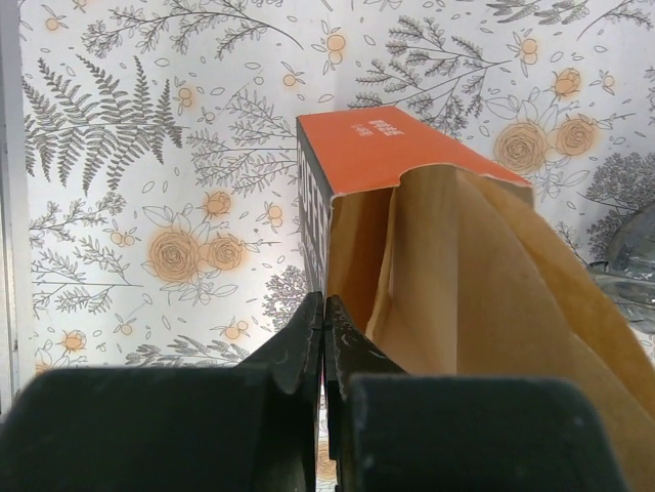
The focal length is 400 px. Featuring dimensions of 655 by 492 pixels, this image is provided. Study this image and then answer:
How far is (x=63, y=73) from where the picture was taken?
0.965 feet

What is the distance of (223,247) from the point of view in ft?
1.037

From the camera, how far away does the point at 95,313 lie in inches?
12.95

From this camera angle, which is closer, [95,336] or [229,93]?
[229,93]

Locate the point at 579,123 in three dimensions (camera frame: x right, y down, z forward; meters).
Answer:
(0.186, -0.094, 0.293)

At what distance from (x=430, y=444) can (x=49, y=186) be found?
36.6 cm

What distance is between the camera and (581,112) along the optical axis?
0.292m

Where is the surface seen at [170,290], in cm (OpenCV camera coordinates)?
(-12.9, 3.3, 32.4)

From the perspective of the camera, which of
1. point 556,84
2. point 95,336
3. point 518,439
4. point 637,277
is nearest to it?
point 518,439

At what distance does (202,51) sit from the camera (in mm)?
289

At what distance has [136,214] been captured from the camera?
313 mm

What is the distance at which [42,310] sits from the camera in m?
0.330

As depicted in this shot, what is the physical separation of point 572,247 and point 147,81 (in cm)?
34.9

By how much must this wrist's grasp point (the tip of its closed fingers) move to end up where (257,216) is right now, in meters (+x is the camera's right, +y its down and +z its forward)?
(-0.054, -0.045, 0.162)

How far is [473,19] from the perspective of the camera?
28.2cm

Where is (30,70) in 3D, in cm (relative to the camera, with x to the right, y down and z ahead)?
(-22.3, -13.4, 29.4)

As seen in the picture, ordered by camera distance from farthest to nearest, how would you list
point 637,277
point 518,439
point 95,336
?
point 95,336 > point 637,277 > point 518,439

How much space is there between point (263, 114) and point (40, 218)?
0.198 m

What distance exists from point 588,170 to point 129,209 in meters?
0.355

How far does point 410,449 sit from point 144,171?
0.323m

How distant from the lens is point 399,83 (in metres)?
0.291

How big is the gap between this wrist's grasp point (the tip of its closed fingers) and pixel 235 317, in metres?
0.196

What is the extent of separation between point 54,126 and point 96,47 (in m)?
0.068

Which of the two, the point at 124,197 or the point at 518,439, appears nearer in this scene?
the point at 518,439

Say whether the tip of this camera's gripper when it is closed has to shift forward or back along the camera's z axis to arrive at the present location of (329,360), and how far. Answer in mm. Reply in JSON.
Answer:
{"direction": "back", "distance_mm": 64}

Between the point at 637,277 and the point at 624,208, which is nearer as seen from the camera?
the point at 637,277

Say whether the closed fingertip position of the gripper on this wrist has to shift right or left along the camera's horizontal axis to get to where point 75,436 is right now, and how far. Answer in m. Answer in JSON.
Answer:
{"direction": "left", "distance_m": 0.017}
